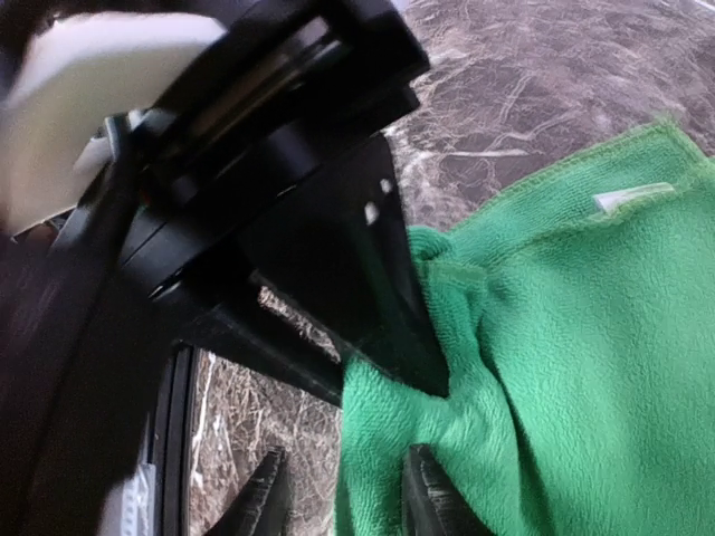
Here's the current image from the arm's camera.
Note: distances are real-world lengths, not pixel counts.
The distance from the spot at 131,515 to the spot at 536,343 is 33.6 cm.
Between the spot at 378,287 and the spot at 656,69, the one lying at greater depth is the spot at 656,69.
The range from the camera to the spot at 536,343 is 10.2 cm.
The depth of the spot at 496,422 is 9.4 cm.
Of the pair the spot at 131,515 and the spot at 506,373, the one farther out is the spot at 131,515.
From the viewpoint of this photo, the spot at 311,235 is 6.4 cm away.
